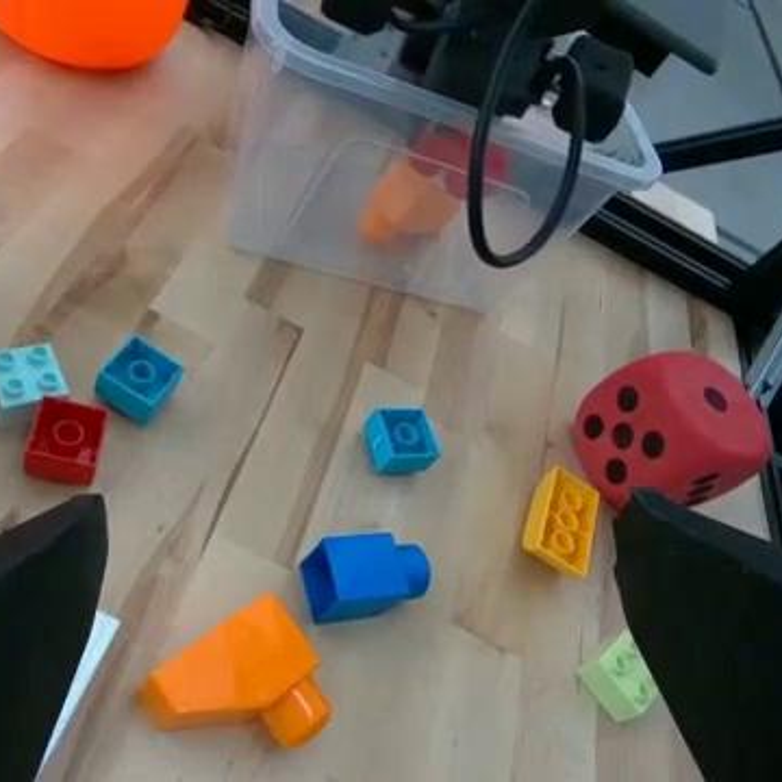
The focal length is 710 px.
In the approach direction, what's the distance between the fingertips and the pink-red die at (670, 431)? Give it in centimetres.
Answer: 28.1 cm ahead.
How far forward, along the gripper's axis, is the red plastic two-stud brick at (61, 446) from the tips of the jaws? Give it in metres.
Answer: Roughly 0.194 m.
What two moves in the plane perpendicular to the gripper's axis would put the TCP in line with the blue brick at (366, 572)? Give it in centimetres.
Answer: To line the gripper up with the blue brick at (366, 572) in its own frame, it should move 2.3 cm right and 13.1 cm down.
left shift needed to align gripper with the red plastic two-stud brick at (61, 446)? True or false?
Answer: True
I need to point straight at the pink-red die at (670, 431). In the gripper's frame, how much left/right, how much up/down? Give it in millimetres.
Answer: It's 209 mm right and 102 mm down in the gripper's frame.
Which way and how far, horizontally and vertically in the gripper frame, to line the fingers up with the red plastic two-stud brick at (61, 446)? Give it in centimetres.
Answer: Move 11.5 cm left and 7.3 cm down.
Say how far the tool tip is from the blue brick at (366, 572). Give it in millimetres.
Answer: About 226 mm from the blue brick at (366, 572).
